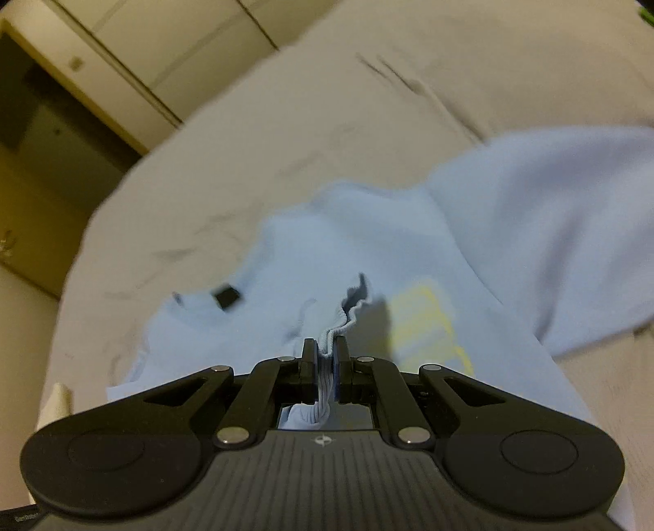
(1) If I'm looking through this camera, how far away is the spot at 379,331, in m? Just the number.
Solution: 0.207
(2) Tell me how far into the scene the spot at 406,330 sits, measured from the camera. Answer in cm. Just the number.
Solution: 19.9
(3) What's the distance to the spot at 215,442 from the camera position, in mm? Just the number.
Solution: 56
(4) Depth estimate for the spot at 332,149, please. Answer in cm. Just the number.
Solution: 32.7
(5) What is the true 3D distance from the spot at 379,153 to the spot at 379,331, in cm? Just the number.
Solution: 18.1
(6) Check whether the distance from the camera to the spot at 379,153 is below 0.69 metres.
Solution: yes
